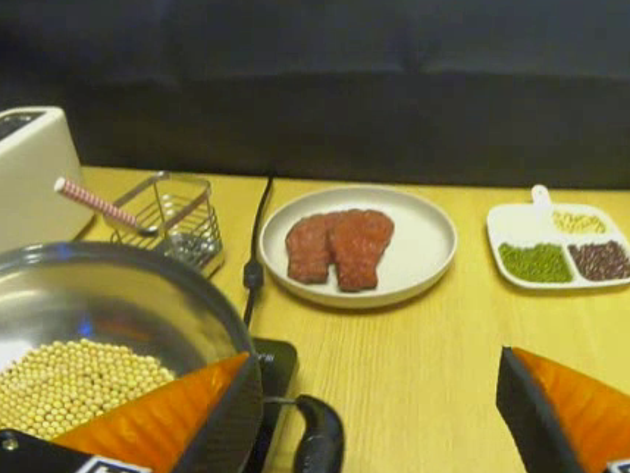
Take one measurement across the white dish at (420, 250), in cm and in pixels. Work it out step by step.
Physical size: about 20.0 cm
Opposite edges: (259, 247), (455, 247)
Size in the image = 455 - 259 = 196 px
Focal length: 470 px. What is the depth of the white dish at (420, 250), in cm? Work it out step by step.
Distance = focal length * physical size / size in the image = 470 * 20.0 / 196 = 48.0 cm
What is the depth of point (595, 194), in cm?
59.4
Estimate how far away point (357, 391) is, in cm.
31.9
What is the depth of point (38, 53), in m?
0.571
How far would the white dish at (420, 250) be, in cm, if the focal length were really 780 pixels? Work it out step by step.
Distance = focal length * physical size / size in the image = 780 * 20.0 / 196 = 79.6 cm
